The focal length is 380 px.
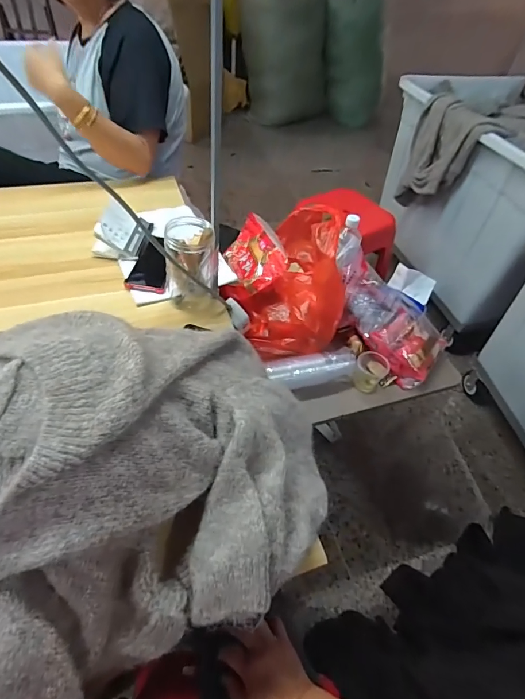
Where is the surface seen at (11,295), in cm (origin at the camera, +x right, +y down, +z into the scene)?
(-47.8, -10.2, 71.6)

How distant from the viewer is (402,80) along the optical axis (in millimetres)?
1491

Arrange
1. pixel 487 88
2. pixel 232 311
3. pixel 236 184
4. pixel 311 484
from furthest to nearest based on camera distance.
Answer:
pixel 236 184 → pixel 487 88 → pixel 232 311 → pixel 311 484

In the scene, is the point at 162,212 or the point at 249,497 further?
the point at 162,212

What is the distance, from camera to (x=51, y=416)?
13.96 inches

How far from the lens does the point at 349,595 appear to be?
1.01m

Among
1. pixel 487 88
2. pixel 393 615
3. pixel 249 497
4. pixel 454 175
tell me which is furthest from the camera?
pixel 487 88

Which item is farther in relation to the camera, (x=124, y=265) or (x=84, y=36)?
(x=84, y=36)

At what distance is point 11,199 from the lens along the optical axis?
97.3 cm

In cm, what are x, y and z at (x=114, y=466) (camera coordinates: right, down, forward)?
(-14.4, 11.4, 36.7)

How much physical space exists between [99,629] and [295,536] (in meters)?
0.21

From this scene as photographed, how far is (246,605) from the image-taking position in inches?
15.29

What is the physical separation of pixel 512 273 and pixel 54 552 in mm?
1363

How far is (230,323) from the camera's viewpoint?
69.2 centimetres

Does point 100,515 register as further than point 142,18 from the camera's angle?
No

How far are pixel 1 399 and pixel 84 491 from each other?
117 millimetres

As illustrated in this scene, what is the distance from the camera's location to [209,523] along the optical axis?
1.395 feet

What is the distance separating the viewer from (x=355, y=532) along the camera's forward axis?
1126 millimetres

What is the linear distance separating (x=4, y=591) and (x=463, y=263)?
154.1 centimetres

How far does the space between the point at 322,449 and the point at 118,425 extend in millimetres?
1063

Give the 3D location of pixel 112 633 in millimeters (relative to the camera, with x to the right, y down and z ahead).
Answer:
(-151, 287, 379)

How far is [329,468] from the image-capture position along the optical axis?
1.27 m

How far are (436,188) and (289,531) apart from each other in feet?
4.36
